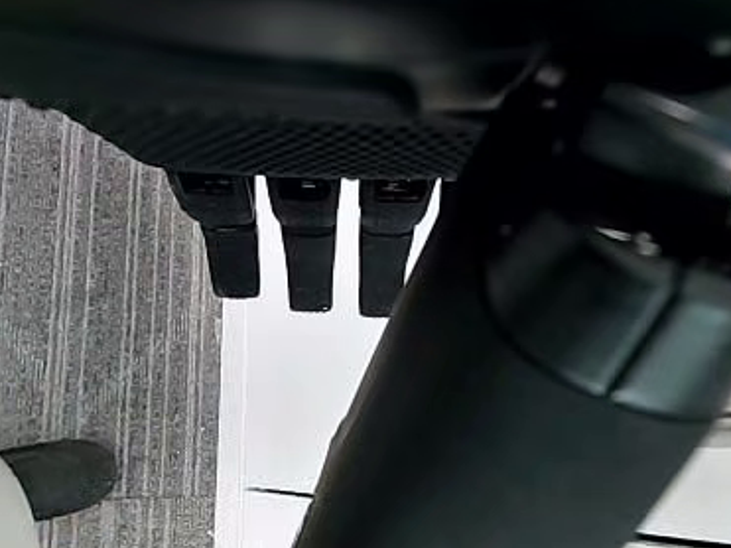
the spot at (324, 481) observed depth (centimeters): 5.9
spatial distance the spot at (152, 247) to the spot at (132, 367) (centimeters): 13.2
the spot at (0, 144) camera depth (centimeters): 60.1
